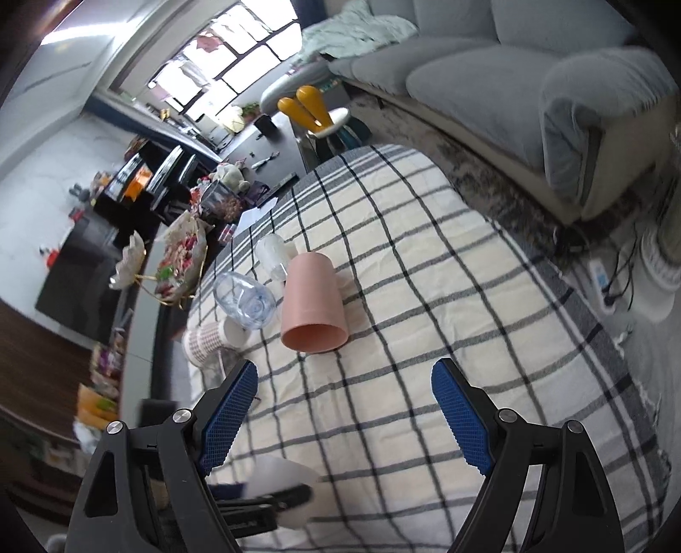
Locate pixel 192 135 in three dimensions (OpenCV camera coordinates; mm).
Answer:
(-2550, -2644, 3274)

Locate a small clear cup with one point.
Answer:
[275,255]

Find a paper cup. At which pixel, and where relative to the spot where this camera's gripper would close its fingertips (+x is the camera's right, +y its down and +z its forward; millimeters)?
[211, 340], offset (-203, 37, 228)

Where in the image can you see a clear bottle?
[245, 296]

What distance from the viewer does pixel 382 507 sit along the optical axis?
0.192m

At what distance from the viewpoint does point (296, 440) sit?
0.274 m

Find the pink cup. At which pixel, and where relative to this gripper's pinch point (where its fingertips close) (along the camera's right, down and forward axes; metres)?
(313, 304), offset (-0.032, -0.024, 0.136)

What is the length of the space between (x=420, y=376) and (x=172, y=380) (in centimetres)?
179.2

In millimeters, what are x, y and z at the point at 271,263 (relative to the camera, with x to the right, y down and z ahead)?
(-106, -43, 373)

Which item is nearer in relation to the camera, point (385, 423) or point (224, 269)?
point (385, 423)

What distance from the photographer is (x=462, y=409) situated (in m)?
0.081

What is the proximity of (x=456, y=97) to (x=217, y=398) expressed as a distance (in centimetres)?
85.2

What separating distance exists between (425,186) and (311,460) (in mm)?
378

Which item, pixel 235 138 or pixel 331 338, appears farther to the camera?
pixel 235 138

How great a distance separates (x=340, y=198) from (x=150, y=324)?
68.57 inches

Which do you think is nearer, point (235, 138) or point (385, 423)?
point (385, 423)

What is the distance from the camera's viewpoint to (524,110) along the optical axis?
37.5 centimetres

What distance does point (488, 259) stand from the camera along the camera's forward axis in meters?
0.247

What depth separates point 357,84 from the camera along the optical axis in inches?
56.40

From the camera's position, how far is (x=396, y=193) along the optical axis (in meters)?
0.354

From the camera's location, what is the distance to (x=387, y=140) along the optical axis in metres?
1.247
